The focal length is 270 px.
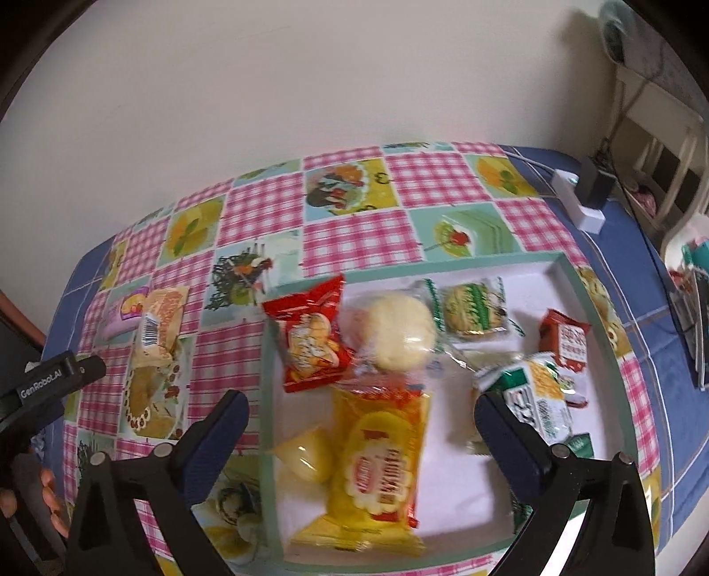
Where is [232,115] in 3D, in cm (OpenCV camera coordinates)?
(-19.9, -30.8, 31.1)

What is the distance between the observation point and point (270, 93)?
0.972 feet

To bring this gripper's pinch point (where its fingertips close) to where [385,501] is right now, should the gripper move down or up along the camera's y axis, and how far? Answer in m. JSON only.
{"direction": "down", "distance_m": 0.059}

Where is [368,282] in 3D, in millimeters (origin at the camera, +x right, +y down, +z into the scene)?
(9, -26, 238)

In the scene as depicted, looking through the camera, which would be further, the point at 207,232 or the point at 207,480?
the point at 207,232

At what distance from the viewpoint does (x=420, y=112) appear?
1.139ft

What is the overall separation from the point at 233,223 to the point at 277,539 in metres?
0.368

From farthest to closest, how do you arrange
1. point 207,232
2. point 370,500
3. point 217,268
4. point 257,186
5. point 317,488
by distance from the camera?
1. point 257,186
2. point 207,232
3. point 217,268
4. point 317,488
5. point 370,500

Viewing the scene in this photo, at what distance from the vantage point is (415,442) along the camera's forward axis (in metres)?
0.136

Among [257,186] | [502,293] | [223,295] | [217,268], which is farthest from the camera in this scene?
[257,186]

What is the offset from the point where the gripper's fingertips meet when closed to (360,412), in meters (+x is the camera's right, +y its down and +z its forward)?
(0.000, 0.022, 0.022)

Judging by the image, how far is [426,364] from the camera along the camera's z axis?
0.685 feet

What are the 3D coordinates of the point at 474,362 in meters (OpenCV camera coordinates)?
(0.093, 0.041, 0.203)

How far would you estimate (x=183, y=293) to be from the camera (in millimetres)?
262

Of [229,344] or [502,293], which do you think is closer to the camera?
[502,293]

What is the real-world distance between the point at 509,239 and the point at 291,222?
0.867 ft

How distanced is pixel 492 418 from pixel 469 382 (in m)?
0.118

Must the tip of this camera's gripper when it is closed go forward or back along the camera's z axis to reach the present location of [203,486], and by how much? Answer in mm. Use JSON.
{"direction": "back", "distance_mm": 67}

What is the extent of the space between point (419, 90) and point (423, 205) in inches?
8.57

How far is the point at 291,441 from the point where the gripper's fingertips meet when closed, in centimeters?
7.0

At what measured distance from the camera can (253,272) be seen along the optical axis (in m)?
0.288

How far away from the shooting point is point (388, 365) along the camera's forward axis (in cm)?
18.5

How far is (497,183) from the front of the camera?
32.8 cm

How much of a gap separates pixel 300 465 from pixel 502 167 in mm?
468

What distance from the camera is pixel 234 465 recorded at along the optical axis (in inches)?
7.24

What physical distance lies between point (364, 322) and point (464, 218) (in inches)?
7.78
